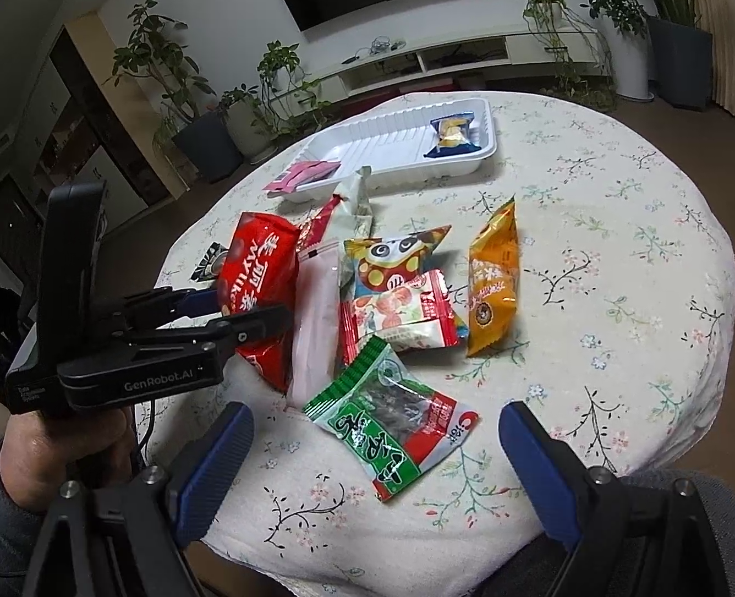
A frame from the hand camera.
[request] Which is closer: point (129, 184), point (537, 277)?
[reply] point (537, 277)
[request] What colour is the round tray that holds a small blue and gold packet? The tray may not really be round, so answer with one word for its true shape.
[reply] Rectangular
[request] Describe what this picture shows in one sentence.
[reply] A hand-held gripper reaches towards a group of colourful packaged snacks on a table in a room with potted plants, with a plastic tray further back.
[request] distance from camera to point (566, 55)? I need it in centimetres. Round it. Don't use digits.
[reply] one hundred thirty-eight centimetres
[request] closer one? point (406, 122) / point (407, 455)
[reply] point (407, 455)
[request] Seen from the camera, which is farther off, point (129, 355) or the green seaweed packet seen at (390, 426)?
[reply] the green seaweed packet seen at (390, 426)
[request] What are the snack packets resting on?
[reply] They are on a table covered with a pale cloth patterned with flowers and branches.
